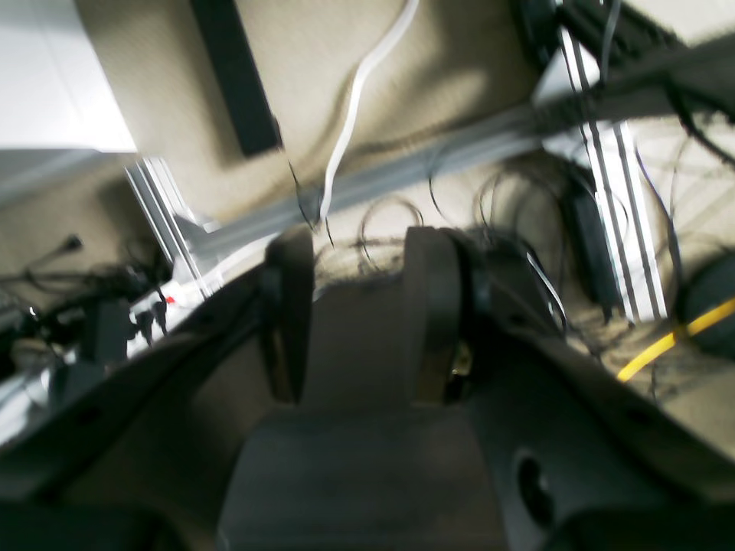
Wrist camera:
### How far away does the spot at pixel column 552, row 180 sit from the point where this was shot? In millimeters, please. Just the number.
727

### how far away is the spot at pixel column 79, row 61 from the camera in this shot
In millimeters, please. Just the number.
810

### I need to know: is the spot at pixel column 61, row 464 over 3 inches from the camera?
no

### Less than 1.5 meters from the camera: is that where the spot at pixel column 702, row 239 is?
yes

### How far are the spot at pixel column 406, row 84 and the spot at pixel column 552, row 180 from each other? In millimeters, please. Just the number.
309

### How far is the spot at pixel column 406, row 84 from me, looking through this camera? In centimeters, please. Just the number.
75.0

